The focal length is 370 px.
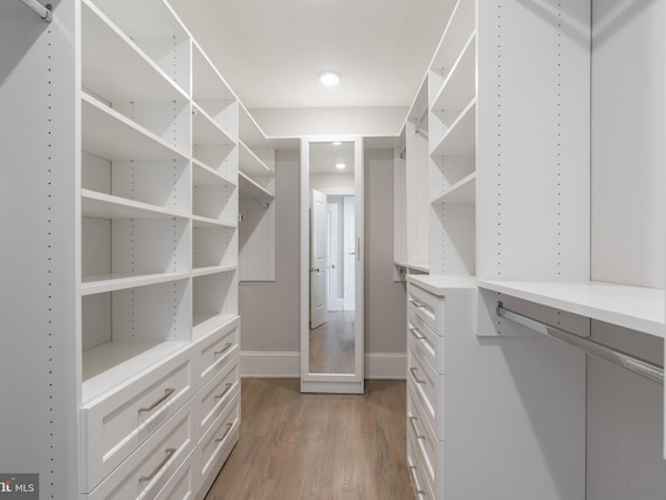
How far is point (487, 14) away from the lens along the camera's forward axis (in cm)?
127

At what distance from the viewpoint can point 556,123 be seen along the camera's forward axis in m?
1.25

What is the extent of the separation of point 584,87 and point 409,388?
1631mm

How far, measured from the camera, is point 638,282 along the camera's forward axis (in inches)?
41.5

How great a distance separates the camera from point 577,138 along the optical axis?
1.24 metres

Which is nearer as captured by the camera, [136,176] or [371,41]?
[136,176]

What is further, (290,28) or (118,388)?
(290,28)

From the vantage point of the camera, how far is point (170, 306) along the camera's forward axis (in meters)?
1.67

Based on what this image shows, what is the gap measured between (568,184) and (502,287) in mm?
476

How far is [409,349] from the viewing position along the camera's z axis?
82.3 inches

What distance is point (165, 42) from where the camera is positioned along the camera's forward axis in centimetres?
172

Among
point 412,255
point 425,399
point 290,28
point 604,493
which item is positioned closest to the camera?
point 604,493

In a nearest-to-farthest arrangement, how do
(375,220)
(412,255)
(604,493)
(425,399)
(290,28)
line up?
1. (604,493)
2. (425,399)
3. (290,28)
4. (412,255)
5. (375,220)

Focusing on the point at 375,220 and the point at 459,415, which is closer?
the point at 459,415

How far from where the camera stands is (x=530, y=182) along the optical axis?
125cm

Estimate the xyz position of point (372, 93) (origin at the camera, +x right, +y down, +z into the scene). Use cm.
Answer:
(36, -143, 334)

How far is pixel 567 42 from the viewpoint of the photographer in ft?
4.10

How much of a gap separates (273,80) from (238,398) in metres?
2.52

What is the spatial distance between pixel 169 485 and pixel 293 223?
2.59 meters

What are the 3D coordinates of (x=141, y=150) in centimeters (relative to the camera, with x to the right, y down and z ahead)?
(-80, -42, 153)

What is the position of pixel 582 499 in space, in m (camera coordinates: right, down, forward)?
(0.84, 0.84, 1.24)

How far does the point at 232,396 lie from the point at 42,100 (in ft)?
5.99

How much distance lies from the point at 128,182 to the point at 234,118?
94 centimetres
